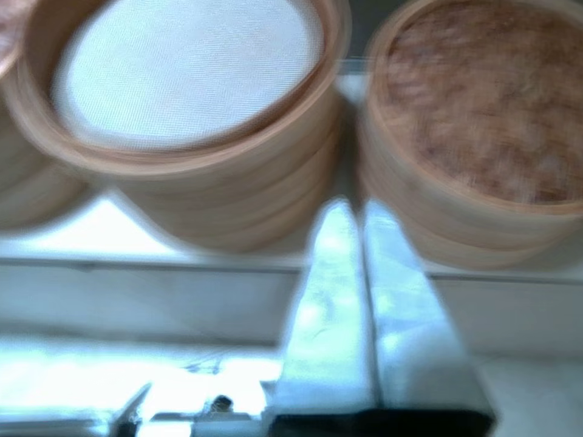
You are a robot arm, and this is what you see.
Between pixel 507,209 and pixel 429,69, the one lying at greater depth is pixel 429,69.
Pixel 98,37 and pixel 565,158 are 17 inches apart.
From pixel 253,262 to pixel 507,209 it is 10 inches.
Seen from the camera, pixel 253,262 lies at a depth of 17 inches.
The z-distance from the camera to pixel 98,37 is 15 inches.
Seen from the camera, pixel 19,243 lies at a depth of 18 inches.
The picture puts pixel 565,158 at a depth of 12 inches.
